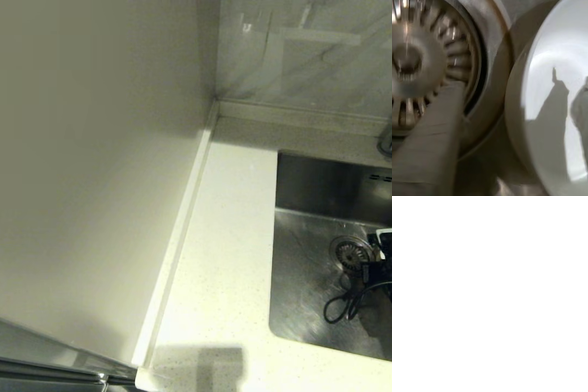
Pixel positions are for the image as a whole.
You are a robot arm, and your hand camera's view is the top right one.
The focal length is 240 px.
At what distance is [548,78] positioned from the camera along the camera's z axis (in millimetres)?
168

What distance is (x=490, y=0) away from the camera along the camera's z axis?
154 mm

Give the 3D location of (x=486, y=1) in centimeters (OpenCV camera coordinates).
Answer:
(-0.2, -6.2, 15.4)

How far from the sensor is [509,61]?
0.161 metres

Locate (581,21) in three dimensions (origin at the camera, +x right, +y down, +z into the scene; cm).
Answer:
(6.2, -5.2, 16.0)

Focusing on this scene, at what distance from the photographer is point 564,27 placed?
15.7 centimetres

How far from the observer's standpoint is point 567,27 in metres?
0.158

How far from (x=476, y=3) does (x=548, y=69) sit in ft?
0.214

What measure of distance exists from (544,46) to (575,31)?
2.4 cm

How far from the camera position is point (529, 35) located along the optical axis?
161 mm

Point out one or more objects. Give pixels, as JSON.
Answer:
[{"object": "strainer", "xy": [397, 59]}]

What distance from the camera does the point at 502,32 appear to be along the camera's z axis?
0.161m

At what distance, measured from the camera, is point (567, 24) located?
15.7 centimetres
